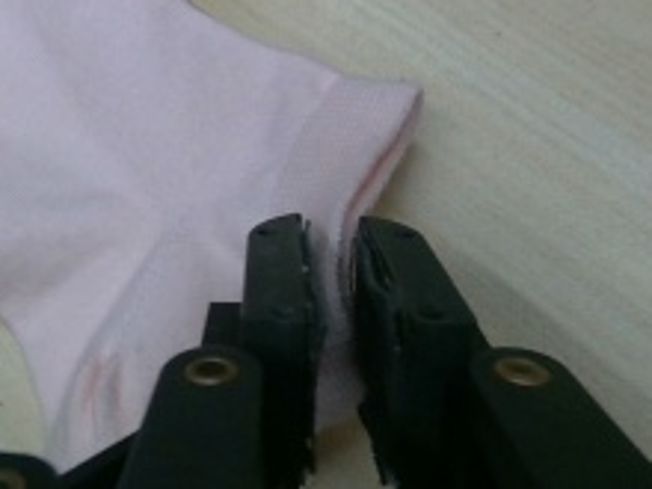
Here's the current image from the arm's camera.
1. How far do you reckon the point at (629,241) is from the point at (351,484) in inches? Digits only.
2.6
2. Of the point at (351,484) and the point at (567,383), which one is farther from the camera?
point at (351,484)
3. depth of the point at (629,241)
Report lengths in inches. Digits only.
4.7
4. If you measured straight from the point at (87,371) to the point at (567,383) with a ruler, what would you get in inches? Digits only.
2.9
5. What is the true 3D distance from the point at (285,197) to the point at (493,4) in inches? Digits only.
2.6
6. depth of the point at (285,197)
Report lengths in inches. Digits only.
4.1
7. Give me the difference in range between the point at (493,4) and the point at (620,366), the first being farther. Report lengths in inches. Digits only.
0.8
